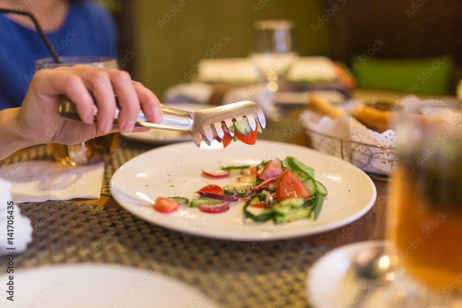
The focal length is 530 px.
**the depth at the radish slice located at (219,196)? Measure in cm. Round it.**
Around 51 cm

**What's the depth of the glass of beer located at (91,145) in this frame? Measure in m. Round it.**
Around 0.62 m

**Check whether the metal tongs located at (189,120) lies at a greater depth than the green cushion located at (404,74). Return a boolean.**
False

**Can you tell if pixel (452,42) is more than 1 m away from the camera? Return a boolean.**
True

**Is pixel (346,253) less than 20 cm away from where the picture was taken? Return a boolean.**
False

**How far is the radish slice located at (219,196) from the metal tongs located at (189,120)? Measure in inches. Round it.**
Around 3 in

